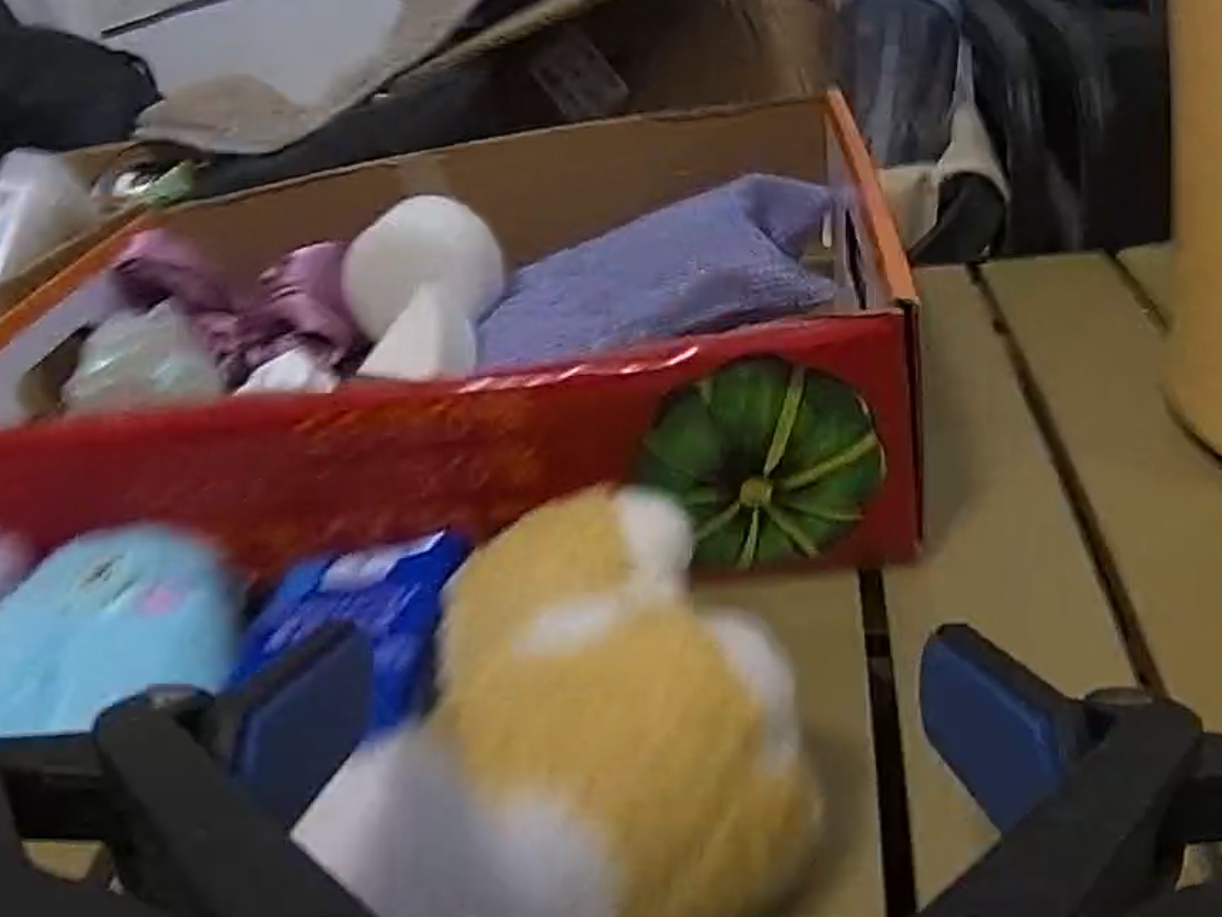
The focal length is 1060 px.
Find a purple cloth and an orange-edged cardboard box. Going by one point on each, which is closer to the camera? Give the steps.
Purple cloth: at (715, 258), depth ≈ 35.3 cm
Orange-edged cardboard box: at (778, 432), depth ≈ 23.9 cm
Compare the depths: 23.9 < 35.3
Closer to the camera: orange-edged cardboard box
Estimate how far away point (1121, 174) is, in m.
0.416
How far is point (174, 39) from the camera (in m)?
0.982
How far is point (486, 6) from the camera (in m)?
0.615
